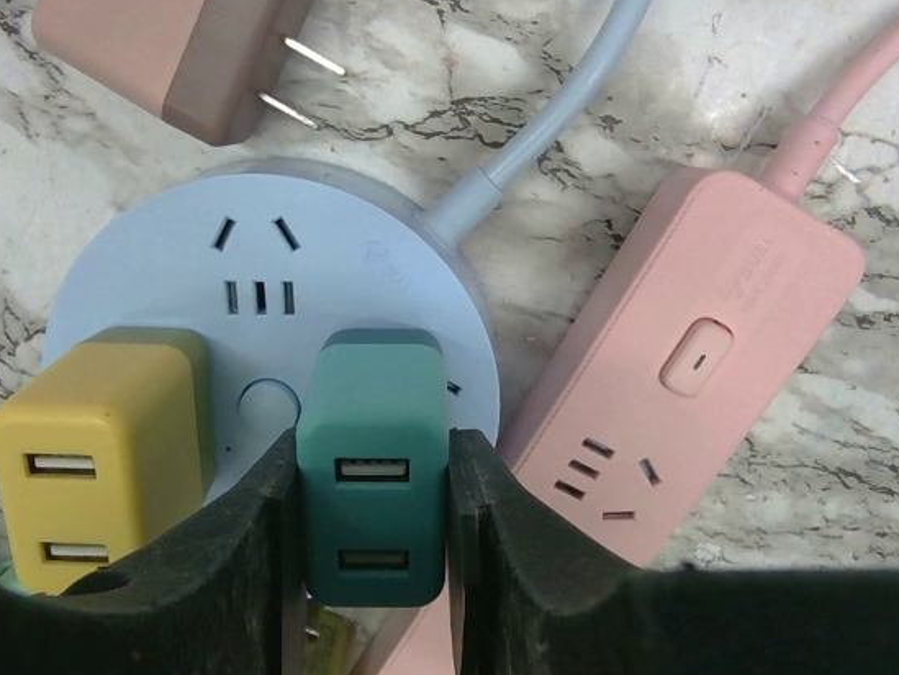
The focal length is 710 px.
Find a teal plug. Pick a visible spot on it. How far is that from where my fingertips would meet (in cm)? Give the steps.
Where the fingertips would meet: at (383, 443), depth ≈ 14.9 cm
Teal plug: at (374, 415), depth ≈ 12.3 cm
Forward = object depth - fingertip depth = 12.3 - 14.9 = -2.6 cm
Right of the fingertips ≈ 0.0 cm
Down from the fingertips ≈ -0.8 cm
Total distance = sqrt(forward^2 + right^2 + down^2) = sqrt((-2.6)^2 + 0.0^2 + (-0.8)^2) = 2.7 cm
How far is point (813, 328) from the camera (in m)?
0.156
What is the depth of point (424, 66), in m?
0.166
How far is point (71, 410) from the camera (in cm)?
12.0
